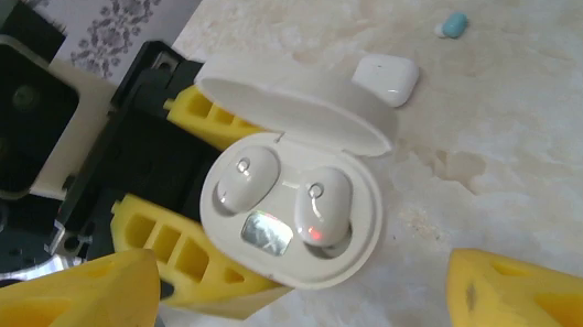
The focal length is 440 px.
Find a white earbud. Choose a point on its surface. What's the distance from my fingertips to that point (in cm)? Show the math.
Where the fingertips would meet: at (302, 270), depth: about 9.3 cm
White earbud: at (323, 200), depth: about 11.6 cm
Ahead = object depth - fingertip depth = 11.6 - 9.3 = 2.3 cm
Right of the fingertips: about 0.6 cm
Down from the fingertips: about -1.0 cm
Total distance = sqrt(ahead^2 + right^2 + down^2) = sqrt(2.3^2 + 0.6^2 + (-1.0)^2) = 2.6 cm
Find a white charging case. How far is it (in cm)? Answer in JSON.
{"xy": [327, 121], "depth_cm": 11.2}
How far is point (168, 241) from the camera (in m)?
0.14
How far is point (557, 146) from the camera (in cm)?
28.1
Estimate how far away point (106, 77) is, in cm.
70.0
